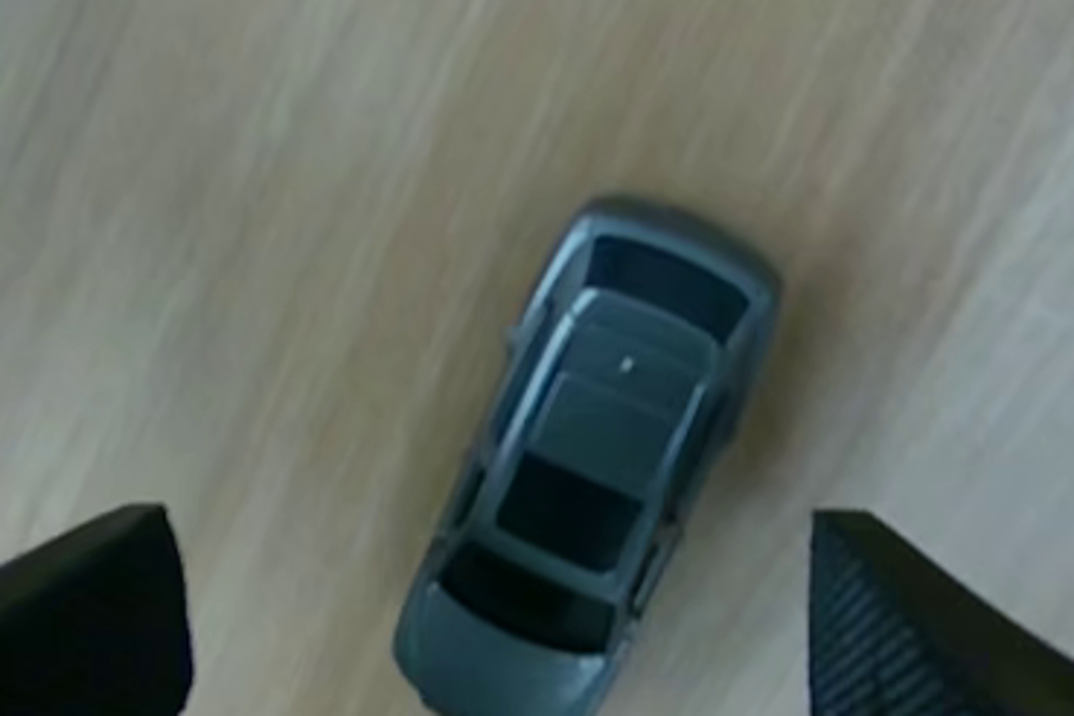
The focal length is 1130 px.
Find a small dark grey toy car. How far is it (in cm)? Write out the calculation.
Location: (638, 341)
Edges: (484, 427), (683, 523)
Apparent size = √((683 − 484)² + (523 − 427)²) = 221 px
Physical size ≈ 2.5 cm
Depth = focal length × physical size ÷ apparent size = 1130 × 2.5 ÷ 221 = 12.8 cm
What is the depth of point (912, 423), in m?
0.145
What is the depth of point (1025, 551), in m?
0.148
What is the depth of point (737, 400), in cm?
12.8
